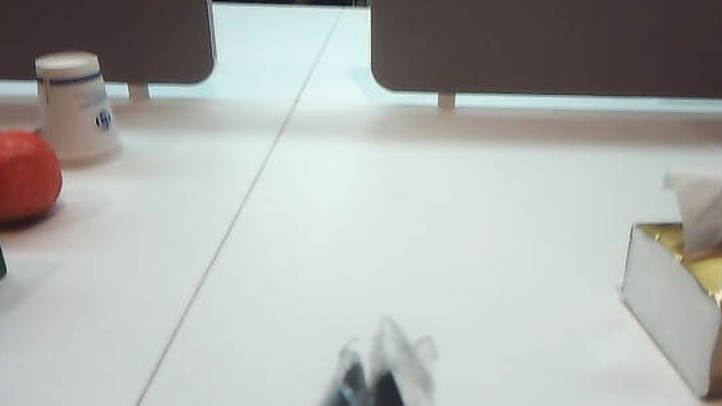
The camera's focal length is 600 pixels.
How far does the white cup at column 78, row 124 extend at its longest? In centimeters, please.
10.6 cm.

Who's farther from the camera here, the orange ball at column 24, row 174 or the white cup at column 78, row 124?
The white cup.

